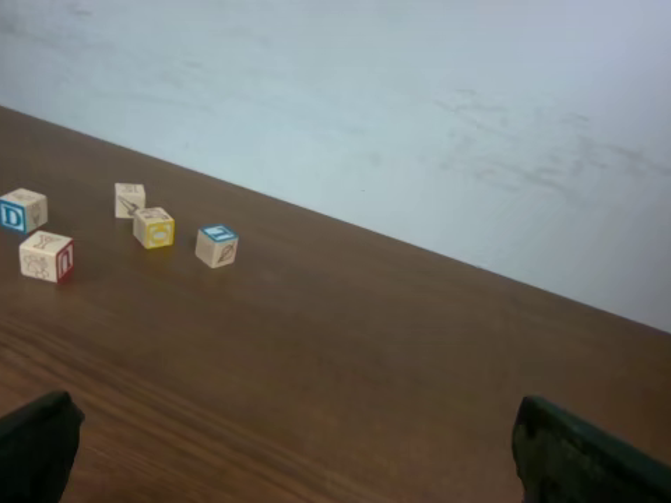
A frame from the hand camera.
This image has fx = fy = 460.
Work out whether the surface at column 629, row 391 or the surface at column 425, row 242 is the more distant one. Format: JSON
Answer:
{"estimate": "surface at column 425, row 242"}
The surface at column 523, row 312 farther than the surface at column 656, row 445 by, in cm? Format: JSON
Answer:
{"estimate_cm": 14.6}
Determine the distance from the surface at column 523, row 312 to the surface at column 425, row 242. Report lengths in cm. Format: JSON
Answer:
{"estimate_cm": 15.1}
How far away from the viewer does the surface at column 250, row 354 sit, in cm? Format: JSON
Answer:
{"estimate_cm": 35.9}
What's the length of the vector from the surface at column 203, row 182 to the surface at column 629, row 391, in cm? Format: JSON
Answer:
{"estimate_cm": 55.2}
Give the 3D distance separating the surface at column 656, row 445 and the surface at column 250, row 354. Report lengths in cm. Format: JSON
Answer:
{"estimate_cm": 34.8}
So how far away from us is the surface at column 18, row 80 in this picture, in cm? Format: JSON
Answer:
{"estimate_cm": 65.9}
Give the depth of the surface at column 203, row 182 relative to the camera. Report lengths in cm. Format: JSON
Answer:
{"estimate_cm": 63.0}
